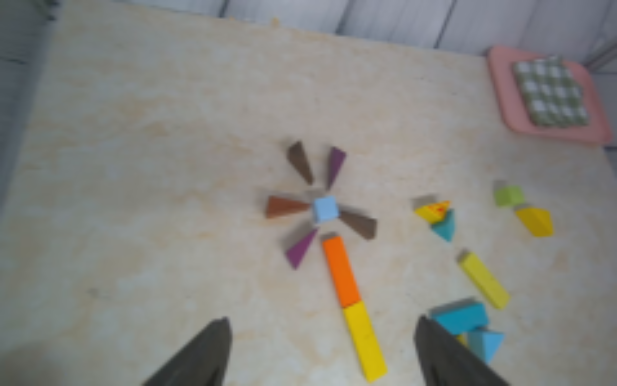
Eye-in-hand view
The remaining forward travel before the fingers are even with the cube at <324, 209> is 8 inches.
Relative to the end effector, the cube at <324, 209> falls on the right.
